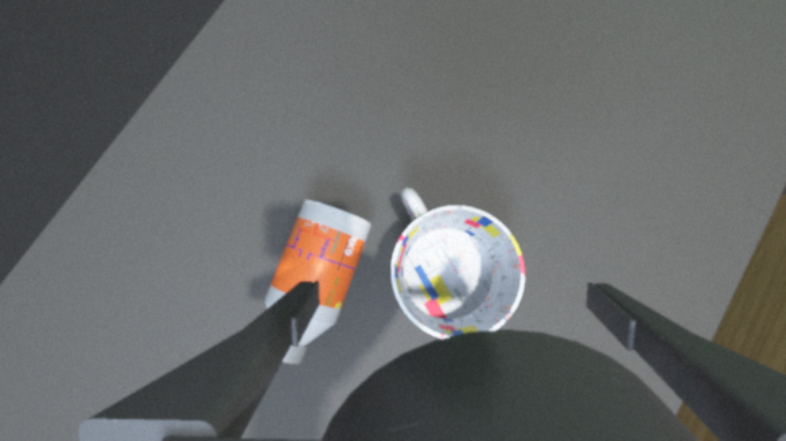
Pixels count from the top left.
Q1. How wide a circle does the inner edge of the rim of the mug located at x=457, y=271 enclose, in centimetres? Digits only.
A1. 8.5

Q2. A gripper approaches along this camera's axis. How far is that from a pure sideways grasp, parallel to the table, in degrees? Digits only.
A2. 81

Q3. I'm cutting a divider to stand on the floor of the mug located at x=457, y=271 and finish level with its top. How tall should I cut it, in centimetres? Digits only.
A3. 8.0

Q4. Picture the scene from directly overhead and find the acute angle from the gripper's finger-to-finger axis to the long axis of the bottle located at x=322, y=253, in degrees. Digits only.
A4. 71

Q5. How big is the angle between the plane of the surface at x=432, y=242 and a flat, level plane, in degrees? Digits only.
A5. 1

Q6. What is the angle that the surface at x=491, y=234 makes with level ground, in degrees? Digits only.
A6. 87

